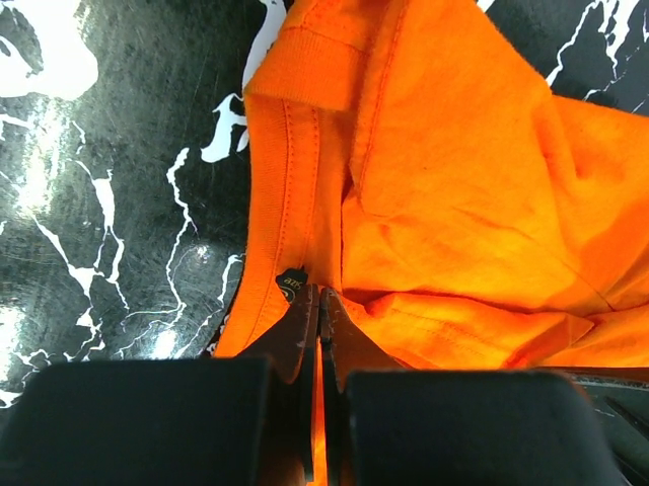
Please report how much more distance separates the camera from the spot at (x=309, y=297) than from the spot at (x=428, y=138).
2.0 centimeters.
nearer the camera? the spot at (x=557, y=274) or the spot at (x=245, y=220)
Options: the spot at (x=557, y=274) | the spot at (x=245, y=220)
the spot at (x=245, y=220)
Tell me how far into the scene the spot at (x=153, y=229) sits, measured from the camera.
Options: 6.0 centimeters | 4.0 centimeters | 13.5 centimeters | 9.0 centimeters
13.5 centimeters
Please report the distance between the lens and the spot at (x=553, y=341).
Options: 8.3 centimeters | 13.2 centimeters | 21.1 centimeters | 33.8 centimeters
21.1 centimeters
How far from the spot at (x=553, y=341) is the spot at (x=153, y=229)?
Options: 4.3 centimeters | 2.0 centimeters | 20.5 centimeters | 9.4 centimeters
20.5 centimeters
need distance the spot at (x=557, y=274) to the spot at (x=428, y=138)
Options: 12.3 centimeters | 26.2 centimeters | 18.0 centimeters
12.3 centimeters
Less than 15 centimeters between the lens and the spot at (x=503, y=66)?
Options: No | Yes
Yes
